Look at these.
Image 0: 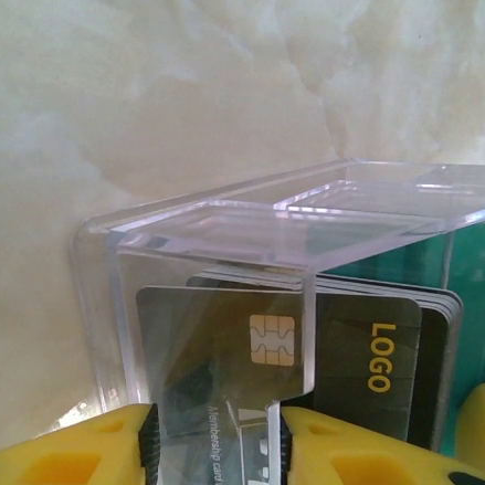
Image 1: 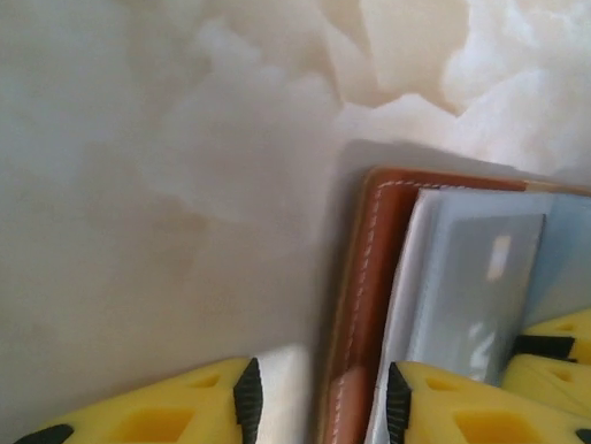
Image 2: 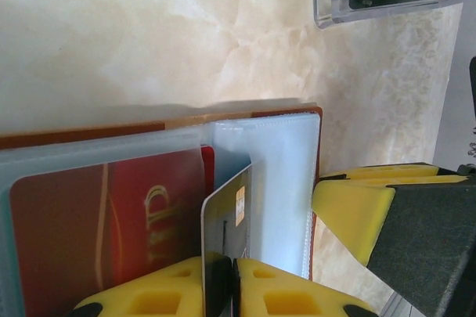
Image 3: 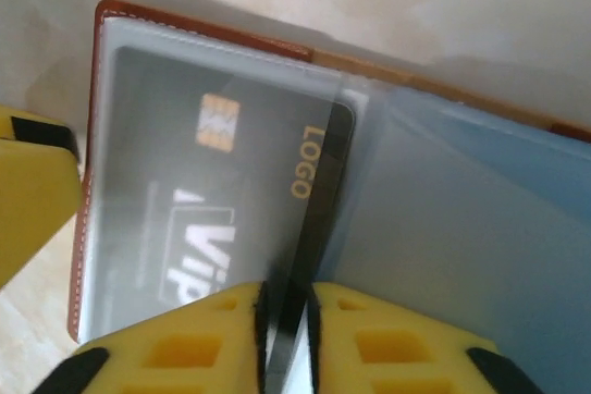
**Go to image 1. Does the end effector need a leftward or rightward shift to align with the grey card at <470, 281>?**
Should be right.

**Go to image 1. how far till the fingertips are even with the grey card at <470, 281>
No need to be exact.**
About 1 inch.

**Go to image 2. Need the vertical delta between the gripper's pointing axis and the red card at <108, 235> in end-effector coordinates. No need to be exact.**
Just 1 inch up.

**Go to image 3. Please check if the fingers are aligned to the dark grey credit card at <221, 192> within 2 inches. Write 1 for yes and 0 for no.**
1

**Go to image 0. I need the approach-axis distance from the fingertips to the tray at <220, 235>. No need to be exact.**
About 1 inch along the axis.

